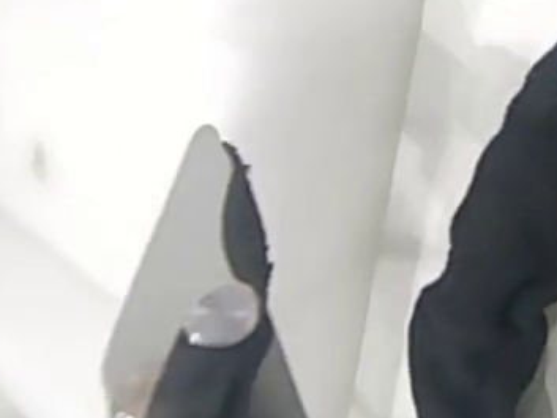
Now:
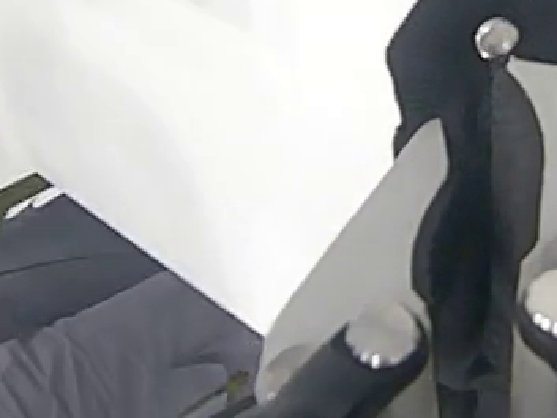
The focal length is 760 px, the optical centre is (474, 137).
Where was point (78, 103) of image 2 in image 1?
out of view
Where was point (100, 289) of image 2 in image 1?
out of view
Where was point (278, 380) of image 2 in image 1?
on the gripper
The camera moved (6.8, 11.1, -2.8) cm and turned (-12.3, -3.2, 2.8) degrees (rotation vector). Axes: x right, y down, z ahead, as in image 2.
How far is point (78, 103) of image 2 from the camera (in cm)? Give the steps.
In image 1: out of view, so can't triangulate
Estimated depth ~ 38.3 cm
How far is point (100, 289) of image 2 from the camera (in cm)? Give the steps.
In image 1: out of view, so can't triangulate
Estimated depth ~ 97.8 cm
